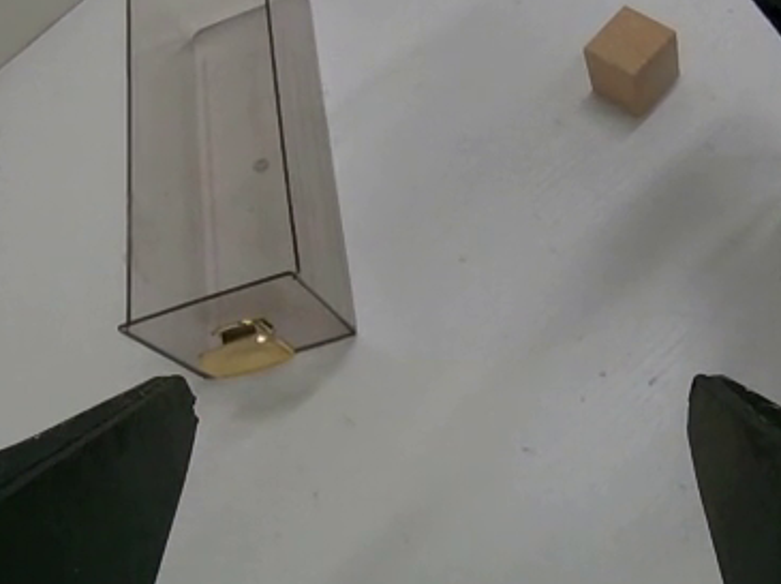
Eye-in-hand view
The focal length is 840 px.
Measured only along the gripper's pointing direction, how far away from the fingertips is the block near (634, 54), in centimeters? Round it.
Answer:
Roughly 23 cm.
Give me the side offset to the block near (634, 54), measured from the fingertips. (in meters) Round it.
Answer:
Best guess: 0.08 m right.
